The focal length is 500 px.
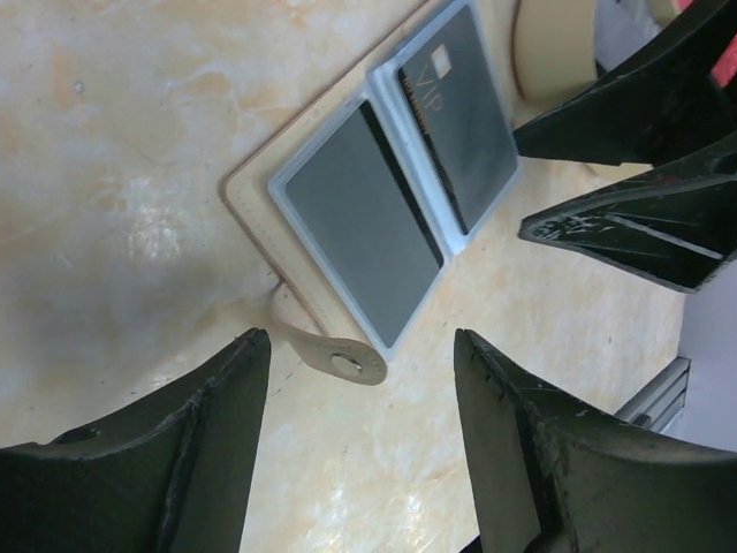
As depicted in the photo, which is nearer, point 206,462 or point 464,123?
point 206,462

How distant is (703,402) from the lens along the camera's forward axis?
28.39 inches

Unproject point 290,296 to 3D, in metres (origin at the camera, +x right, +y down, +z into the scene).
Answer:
(-0.028, 0.007, 0.179)

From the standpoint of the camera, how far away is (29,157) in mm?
116

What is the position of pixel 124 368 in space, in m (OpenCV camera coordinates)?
(-0.069, 0.026, 0.140)

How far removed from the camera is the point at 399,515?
0.250 m

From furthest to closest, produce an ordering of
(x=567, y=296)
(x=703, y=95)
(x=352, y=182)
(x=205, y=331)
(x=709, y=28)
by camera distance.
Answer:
(x=567, y=296)
(x=703, y=95)
(x=709, y=28)
(x=352, y=182)
(x=205, y=331)

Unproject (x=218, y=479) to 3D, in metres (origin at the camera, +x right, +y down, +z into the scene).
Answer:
(-0.029, 0.040, 0.096)

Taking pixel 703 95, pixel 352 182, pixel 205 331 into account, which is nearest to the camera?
pixel 205 331

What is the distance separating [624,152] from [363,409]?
18.3 centimetres

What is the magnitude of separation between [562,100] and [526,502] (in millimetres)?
228

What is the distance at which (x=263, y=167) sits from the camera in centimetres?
16.0

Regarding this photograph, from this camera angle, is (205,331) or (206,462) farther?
(205,331)

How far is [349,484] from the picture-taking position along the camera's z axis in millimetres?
218

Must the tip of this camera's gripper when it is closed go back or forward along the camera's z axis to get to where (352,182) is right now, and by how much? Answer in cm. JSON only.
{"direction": "forward", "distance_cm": 3.3}

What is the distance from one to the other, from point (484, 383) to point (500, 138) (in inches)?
6.42

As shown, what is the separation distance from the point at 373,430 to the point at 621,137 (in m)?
0.185

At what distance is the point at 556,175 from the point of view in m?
0.323

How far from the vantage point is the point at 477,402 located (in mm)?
120

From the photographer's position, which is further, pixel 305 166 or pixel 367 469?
pixel 367 469

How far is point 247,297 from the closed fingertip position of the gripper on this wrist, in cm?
4.3

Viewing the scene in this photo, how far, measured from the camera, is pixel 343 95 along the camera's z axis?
0.179 meters

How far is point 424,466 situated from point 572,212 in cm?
14.7

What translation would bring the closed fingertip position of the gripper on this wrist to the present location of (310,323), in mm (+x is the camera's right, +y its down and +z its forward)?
(-19, -2, 38)

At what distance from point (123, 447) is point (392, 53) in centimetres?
16.9

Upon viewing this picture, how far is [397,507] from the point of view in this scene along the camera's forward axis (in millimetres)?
248

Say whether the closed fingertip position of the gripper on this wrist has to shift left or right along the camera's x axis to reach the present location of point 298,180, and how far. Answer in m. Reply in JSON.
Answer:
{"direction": "left", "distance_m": 0.021}
